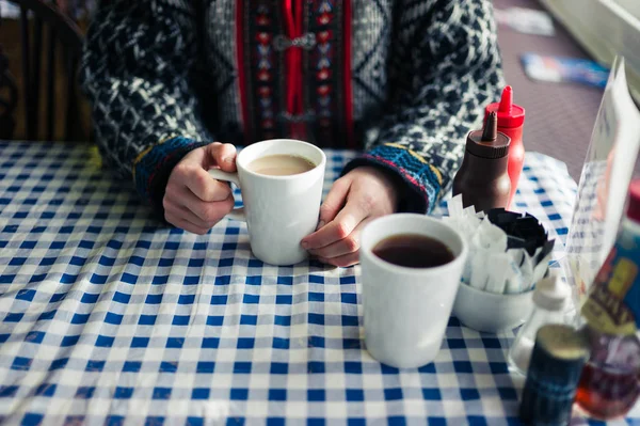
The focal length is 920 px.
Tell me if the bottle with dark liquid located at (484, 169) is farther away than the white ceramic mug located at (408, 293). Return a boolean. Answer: true
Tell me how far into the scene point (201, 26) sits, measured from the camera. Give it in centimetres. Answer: I'd estimate 114.6 centimetres.
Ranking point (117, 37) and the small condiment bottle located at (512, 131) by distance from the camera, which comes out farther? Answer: I think point (117, 37).
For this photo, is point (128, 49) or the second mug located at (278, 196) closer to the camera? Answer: It's the second mug located at (278, 196).
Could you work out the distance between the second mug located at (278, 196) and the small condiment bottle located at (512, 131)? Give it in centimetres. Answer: 24.6 centimetres or so.
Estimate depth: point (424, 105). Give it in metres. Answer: Estimated at 1.092 metres.
